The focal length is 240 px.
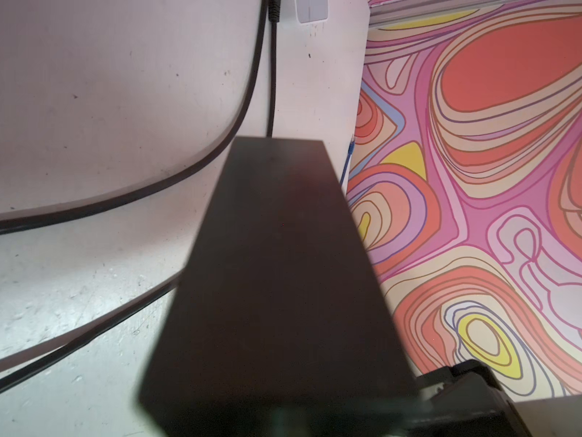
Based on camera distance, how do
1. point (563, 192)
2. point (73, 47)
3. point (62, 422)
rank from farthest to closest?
point (563, 192) → point (62, 422) → point (73, 47)

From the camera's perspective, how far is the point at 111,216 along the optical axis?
5.87 inches

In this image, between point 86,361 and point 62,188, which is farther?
point 86,361

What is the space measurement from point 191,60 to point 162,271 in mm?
157

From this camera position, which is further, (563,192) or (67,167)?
(563,192)

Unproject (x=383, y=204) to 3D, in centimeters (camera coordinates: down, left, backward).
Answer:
(-3.5, -25.0, -68.4)

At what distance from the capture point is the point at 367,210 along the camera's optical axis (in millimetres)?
704

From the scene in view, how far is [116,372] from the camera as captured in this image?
170mm

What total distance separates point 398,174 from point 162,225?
0.623 m

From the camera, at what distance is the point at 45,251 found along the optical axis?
12.2 centimetres

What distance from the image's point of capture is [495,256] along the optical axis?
1.926 ft

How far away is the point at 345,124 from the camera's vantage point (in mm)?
562

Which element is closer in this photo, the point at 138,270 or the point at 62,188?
the point at 62,188

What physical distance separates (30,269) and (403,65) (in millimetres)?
775

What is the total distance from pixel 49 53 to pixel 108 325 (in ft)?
0.494

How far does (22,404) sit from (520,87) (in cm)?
83.8

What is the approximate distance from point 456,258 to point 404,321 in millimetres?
204

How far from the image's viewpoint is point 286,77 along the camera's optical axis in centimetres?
30.8

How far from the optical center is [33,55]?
0.349ft

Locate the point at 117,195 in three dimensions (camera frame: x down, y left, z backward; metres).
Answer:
(-0.014, 0.112, -0.150)

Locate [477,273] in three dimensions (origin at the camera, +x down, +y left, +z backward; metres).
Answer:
(0.121, -0.433, -0.605)

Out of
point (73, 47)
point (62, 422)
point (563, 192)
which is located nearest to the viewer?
point (73, 47)

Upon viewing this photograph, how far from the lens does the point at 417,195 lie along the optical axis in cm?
64.7
